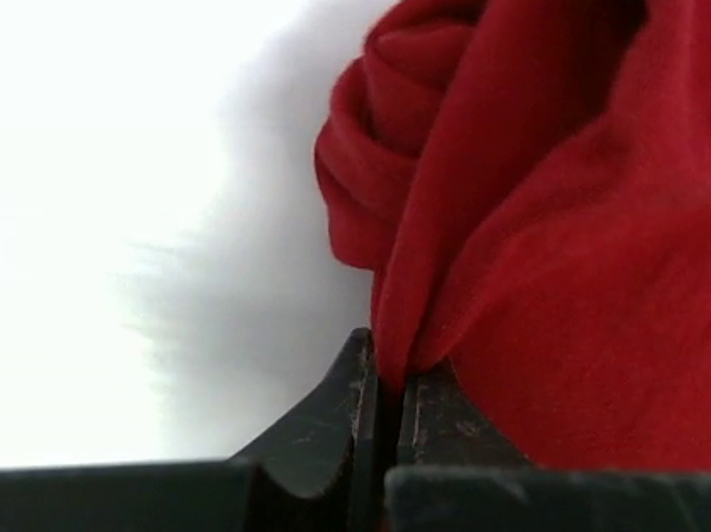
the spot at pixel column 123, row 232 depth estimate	15.0 cm
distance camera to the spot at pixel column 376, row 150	13.2 cm
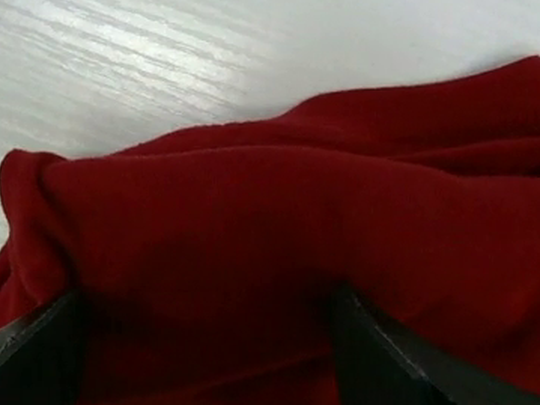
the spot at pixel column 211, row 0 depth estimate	17.0 cm
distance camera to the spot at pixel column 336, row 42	17.2 cm
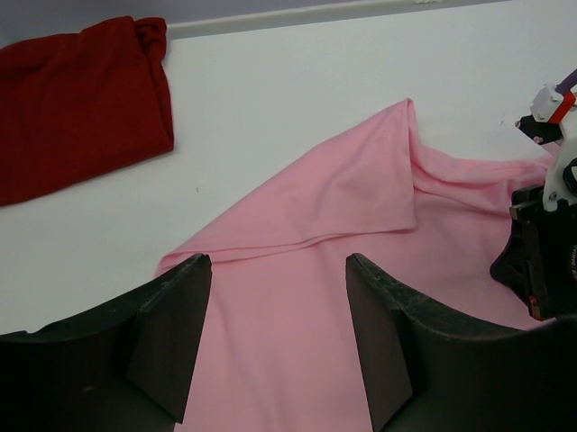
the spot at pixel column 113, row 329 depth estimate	7.2 cm
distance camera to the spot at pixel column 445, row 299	34.2 cm
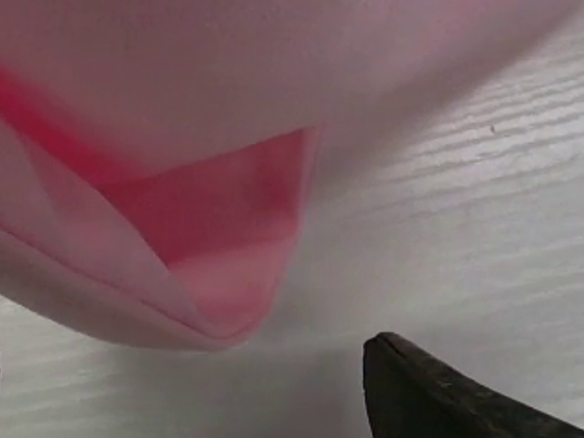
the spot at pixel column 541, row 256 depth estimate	17.3 cm
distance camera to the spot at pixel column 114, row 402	17.8 cm
